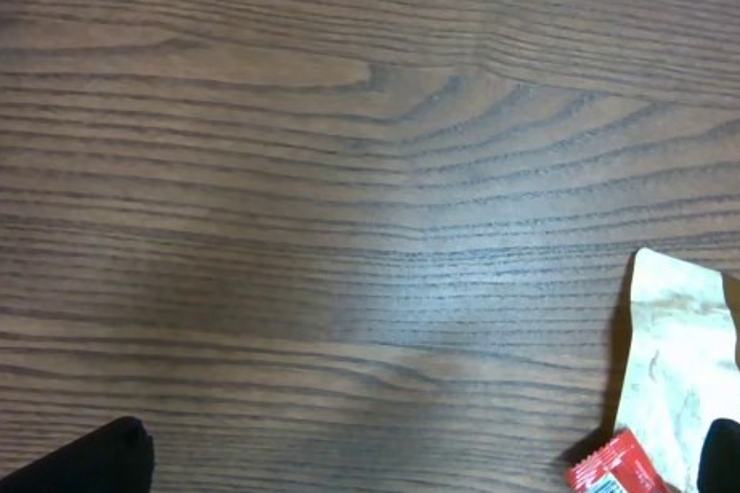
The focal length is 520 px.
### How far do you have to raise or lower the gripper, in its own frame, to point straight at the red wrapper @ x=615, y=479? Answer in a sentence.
Move the gripper 0.100 m down.

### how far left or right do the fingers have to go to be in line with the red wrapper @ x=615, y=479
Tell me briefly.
Around 0.081 m to the right.

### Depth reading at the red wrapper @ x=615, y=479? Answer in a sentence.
The depth is 0.212 m.

